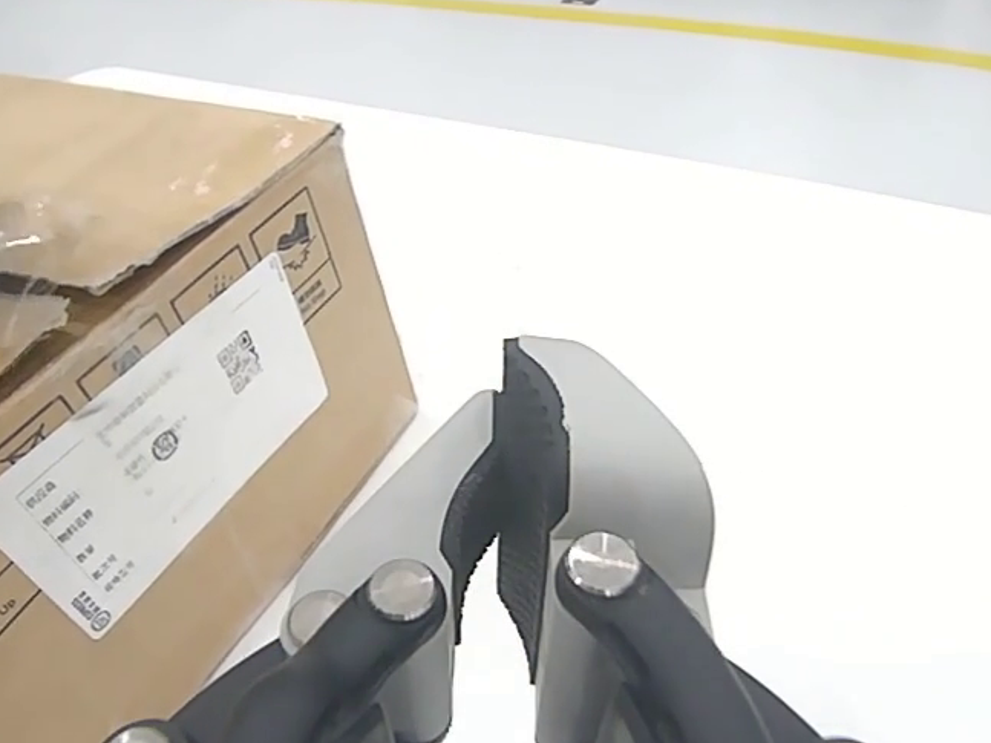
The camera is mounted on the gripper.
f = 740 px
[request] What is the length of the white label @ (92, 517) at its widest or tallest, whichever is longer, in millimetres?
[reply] About 125 millimetres.
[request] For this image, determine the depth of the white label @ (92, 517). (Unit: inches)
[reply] About 9.1 inches.
